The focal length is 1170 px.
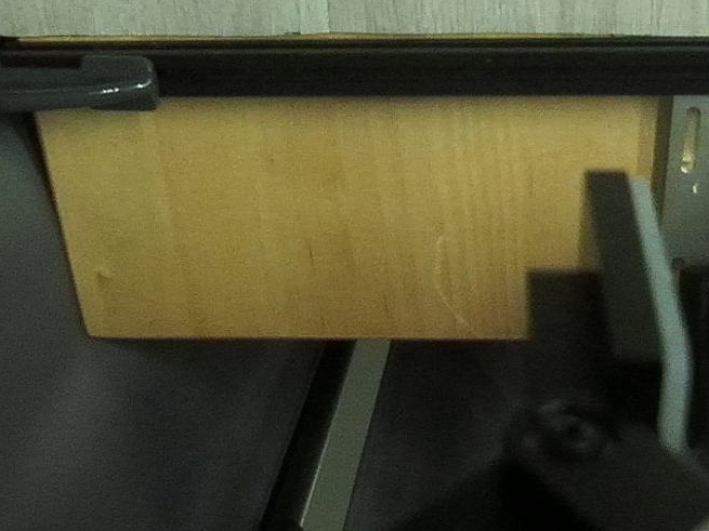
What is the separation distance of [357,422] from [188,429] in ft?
0.579

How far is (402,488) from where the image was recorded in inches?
30.42

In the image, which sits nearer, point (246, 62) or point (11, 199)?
point (246, 62)

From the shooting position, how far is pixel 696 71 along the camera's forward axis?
47.0cm

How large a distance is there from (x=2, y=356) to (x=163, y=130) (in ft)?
0.397

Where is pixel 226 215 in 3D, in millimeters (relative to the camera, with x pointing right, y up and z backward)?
(-58, 24, -557)

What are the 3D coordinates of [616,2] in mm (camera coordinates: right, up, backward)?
(109, 110, -475)

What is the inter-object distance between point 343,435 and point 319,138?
13.27 inches

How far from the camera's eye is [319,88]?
502mm

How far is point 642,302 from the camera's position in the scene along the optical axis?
0.381ft

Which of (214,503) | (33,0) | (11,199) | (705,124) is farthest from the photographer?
(214,503)

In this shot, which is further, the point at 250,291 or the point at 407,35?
the point at 250,291

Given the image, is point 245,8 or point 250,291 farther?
point 250,291

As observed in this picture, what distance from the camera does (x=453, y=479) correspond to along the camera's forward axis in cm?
77.7

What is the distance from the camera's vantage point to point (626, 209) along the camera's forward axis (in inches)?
5.10

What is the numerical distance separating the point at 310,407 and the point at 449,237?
1.078 feet

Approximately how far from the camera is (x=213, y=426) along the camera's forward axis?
0.704 meters

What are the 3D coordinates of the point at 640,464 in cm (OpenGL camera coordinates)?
(2.5, -1.8, -10.1)

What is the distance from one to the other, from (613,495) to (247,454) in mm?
656

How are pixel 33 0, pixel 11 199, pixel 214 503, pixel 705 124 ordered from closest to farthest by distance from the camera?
pixel 705 124 < pixel 33 0 < pixel 11 199 < pixel 214 503

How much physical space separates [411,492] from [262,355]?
0.133m

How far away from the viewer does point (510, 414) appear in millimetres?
828

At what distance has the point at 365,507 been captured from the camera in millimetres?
756
